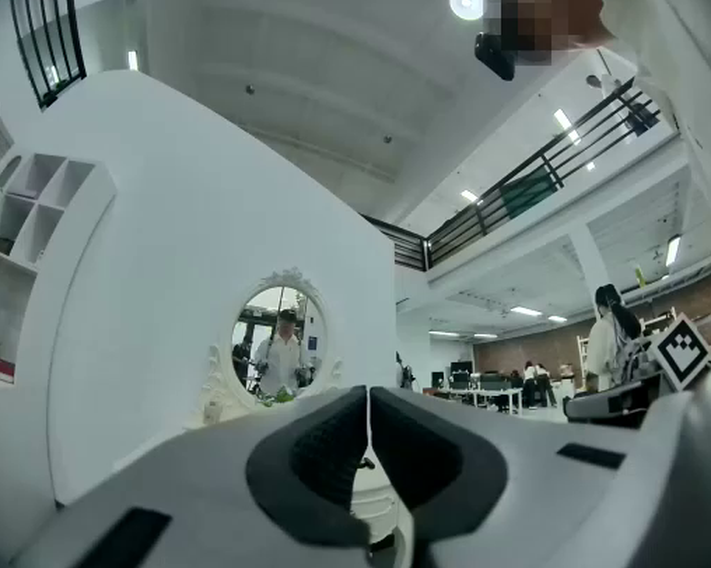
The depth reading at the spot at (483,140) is 3.60 m.
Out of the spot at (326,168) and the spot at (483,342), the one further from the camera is the spot at (483,342).
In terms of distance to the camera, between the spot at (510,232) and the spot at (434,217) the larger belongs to the spot at (434,217).
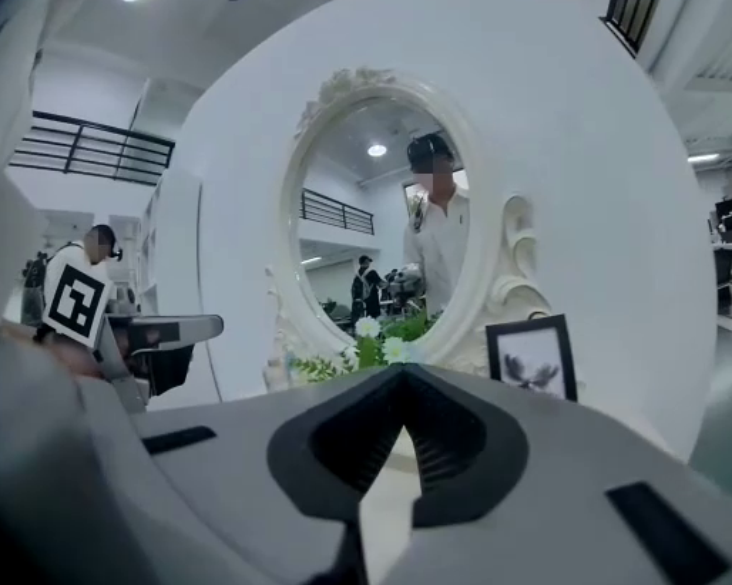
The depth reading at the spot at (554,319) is 0.23 m.
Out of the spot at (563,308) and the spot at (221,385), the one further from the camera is the spot at (221,385).
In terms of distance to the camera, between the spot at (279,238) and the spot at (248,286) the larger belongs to the spot at (248,286).
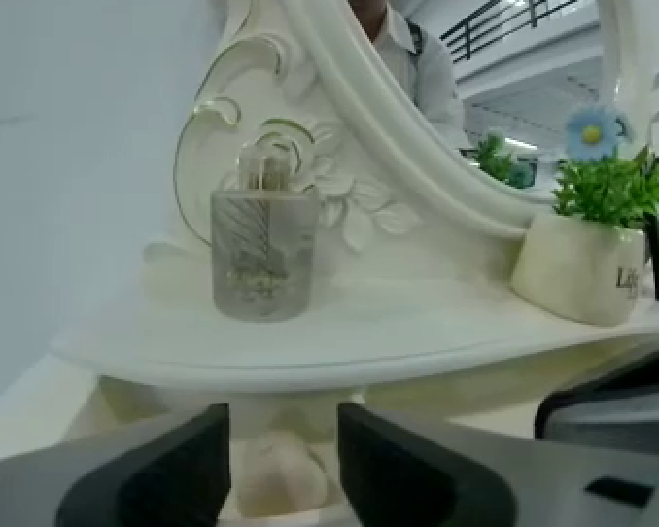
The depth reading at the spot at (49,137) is 0.19 m.
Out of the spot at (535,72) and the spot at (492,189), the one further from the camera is the spot at (535,72).
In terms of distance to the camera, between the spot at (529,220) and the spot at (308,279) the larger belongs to the spot at (529,220).
